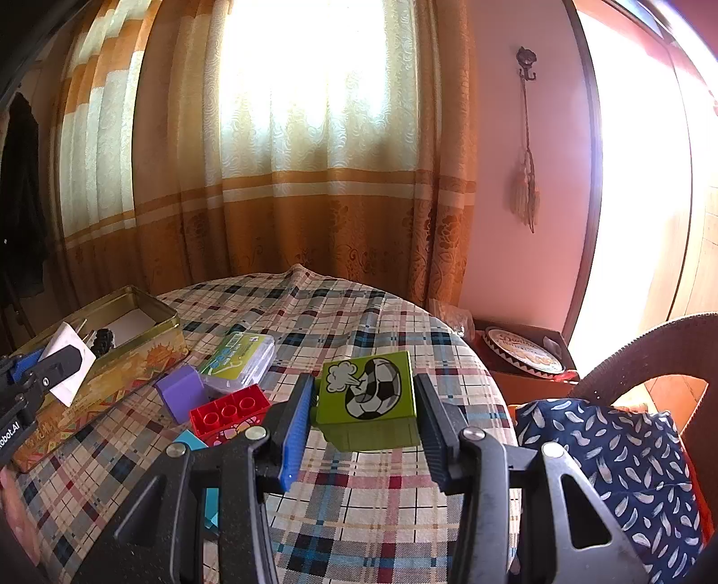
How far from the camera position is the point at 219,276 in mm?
743

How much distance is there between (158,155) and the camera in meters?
0.539

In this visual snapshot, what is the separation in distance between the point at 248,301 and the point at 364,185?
41.0 cm

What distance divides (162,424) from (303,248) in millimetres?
578

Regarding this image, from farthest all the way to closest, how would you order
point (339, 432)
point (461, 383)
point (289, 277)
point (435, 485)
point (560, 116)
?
point (560, 116) → point (289, 277) → point (461, 383) → point (435, 485) → point (339, 432)

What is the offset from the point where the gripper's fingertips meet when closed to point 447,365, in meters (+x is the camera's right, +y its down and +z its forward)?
(0.078, 0.015, 0.115)

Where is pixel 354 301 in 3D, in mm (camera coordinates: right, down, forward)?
(-11, -11, 371)

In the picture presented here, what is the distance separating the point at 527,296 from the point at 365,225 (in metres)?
0.558

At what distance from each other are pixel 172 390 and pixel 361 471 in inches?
6.07

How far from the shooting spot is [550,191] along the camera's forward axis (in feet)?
2.036

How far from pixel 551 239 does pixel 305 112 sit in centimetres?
78.6

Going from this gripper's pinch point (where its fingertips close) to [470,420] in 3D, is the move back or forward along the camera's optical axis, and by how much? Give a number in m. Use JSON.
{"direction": "forward", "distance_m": 0.054}

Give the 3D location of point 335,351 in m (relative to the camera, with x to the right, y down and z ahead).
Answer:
(-0.028, 0.043, 0.283)

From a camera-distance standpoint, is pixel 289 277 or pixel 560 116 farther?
pixel 560 116

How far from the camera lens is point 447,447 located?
0.070 metres

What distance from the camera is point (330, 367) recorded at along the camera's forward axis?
114 millimetres

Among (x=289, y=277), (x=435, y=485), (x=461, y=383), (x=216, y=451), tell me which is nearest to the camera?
(x=216, y=451)

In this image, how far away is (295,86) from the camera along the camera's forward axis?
0.505 meters

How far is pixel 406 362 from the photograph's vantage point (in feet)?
0.350

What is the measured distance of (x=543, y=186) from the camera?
0.617 m

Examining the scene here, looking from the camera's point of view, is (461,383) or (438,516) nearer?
(438,516)

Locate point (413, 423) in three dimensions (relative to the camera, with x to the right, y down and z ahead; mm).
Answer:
(18, 40, 91)

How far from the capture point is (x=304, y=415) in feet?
0.317

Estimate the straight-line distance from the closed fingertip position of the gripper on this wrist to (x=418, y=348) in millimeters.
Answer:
152

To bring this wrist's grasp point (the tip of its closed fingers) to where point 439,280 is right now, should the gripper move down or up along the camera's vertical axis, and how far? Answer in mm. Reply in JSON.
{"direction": "up", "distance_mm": 105}

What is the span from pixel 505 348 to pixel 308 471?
2.022 feet

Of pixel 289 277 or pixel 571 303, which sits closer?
pixel 289 277
